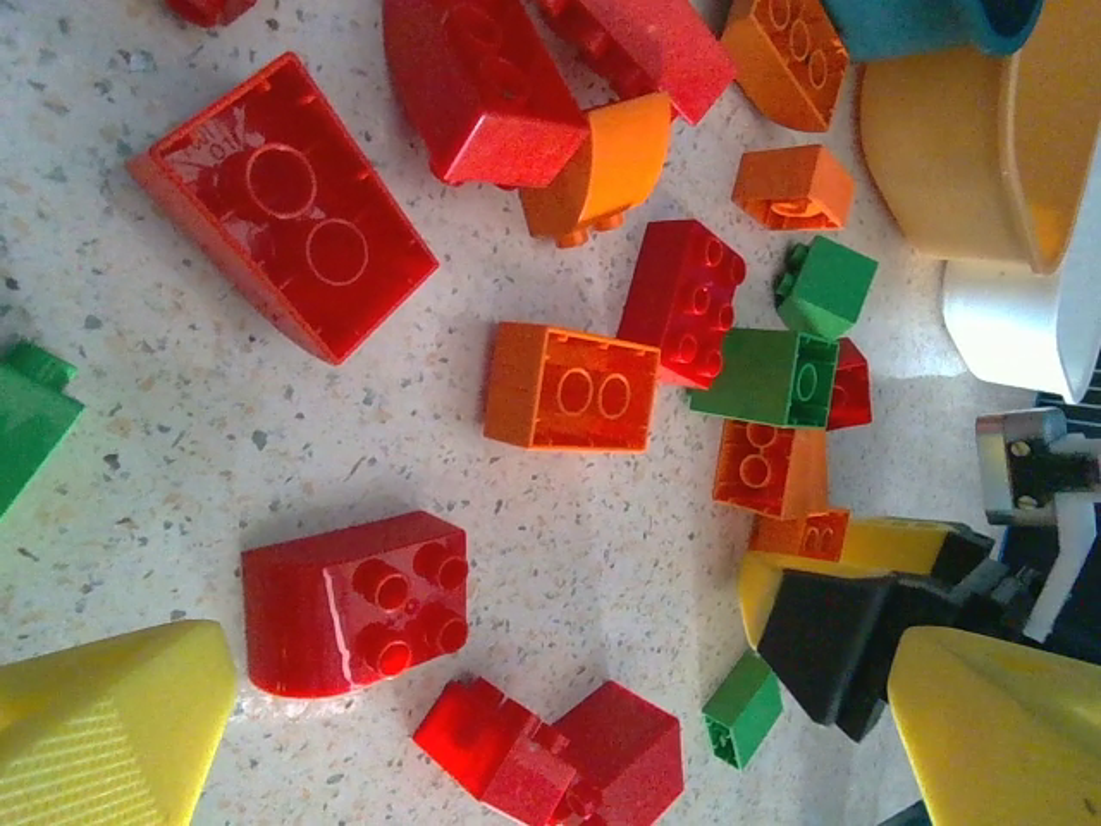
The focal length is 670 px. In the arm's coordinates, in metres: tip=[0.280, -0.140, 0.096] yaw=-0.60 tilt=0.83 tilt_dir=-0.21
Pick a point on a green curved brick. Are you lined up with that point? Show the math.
Green curved brick: pixel (40, 413)
Spot straight below the gripper: (295, 512)
Gap right in the picture: about -0.046 m
Gap up in the picture: about 0.032 m
Picture right, in the arm's axes = (cos(yaw), sin(yaw)) = (cos(-0.60), sin(-0.60)) = (0.825, -0.565)
Picture up, in the arm's axes = (-sin(yaw), cos(yaw)) = (0.565, 0.825)
Move = gap right * picture right + gap up * picture up = -0.046 * (0.825, -0.565) + 0.032 * (0.565, 0.825) = (-0.020, 0.052) m
Target = tip + move = (0.280, -0.140) + (-0.020, 0.052) = (0.260, -0.088) m
Length of the move = sqrt((-0.020)^2 + 0.052^2) = 0.056 m
Lined up (within 0.02 m)? 0.056 >= 0.02, so no
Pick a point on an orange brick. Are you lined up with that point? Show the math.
Orange brick: pixel (797, 188)
Spot straight below the gripper: (295, 512)
Gap right in the picture: about 0.173 m
Gap up in the picture: about 0.084 m
Picture right, in the arm's axes = (cos(yaw), sin(yaw)) = (cos(-0.60), sin(-0.60)) = (0.825, -0.565)
Picture up, in the arm's axes = (-sin(yaw), cos(yaw)) = (0.565, 0.825)
Move = gap right * picture right + gap up * picture up = 0.173 * (0.825, -0.565) + 0.084 * (0.565, 0.825) = (0.190, -0.028) m
Target = tip + move = (0.280, -0.140) + (0.190, -0.028) = (0.470, -0.168) m
Length of the move = sqrt(0.190^2 + (-0.028)^2) = 0.192 m
Lined up (within 0.02 m)? 0.192 >= 0.02, so no
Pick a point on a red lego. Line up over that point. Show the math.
Red lego: pixel (265, 179)
Spot straight below the gripper: (295, 512)
Gap right in the picture: about -0.009 m
Gap up in the picture: about 0.070 m
Picture right, in the arm's axes = (cos(yaw), sin(yaw)) = (cos(-0.60), sin(-0.60)) = (0.825, -0.565)
Picture up, in the arm's axes = (-sin(yaw), cos(yaw)) = (0.565, 0.825)
Move = gap right * picture right + gap up * picture up = -0.009 * (0.825, -0.565) + 0.070 * (0.565, 0.825) = (0.032, 0.063) m
Target = tip + move = (0.280, -0.140) + (0.032, 0.063) = (0.312, -0.077) m
Length of the move = sqrt(0.032^2 + 0.063^2) = 0.071 m
Lined up to begin with (within 0.02 m)? 0.071 >= 0.02, so no
